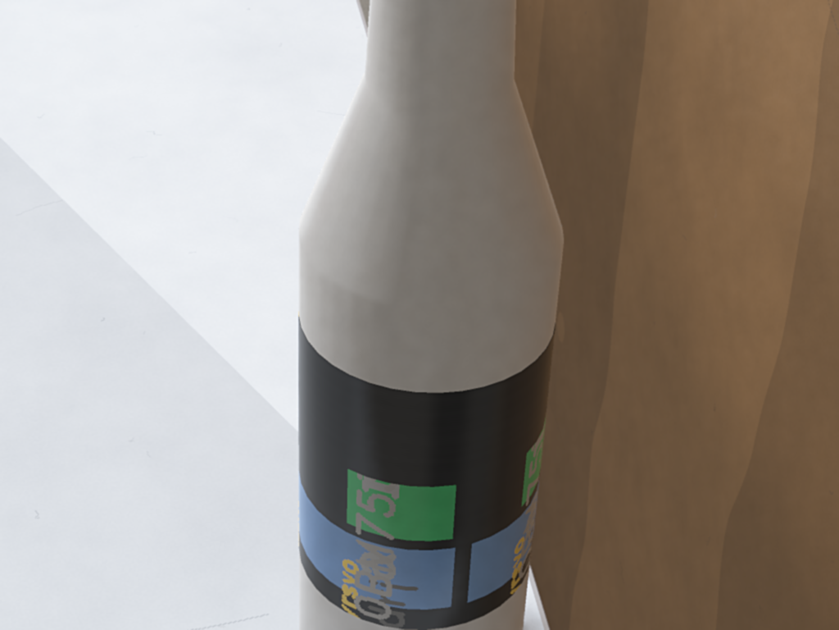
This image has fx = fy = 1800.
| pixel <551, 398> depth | 42.0 inches |
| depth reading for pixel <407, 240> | 15.0 inches |
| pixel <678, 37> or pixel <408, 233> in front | Pixel <408, 233> |
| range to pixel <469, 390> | 15.7 inches |
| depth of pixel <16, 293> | 24.2 inches |
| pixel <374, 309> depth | 15.3 inches |
